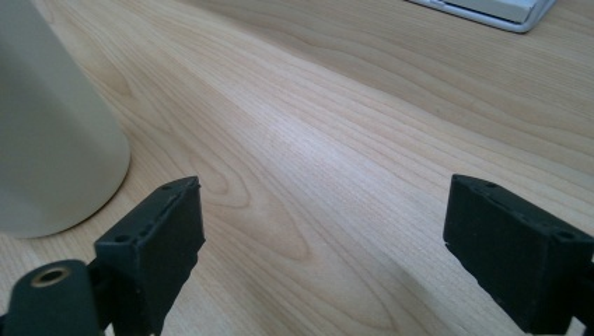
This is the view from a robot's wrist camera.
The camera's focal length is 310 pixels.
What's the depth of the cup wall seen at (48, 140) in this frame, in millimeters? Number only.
113
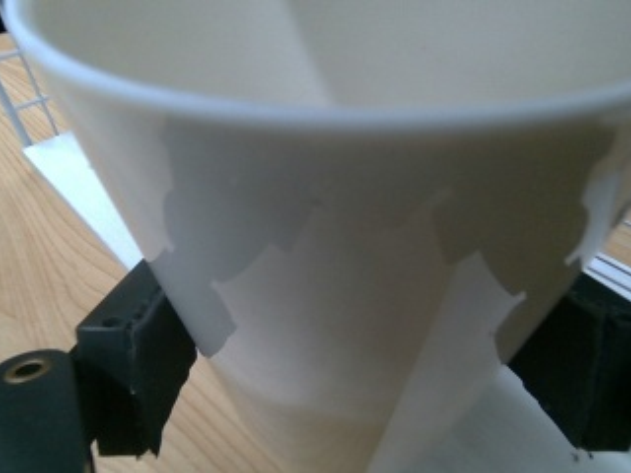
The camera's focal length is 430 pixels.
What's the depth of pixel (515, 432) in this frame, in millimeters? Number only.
135
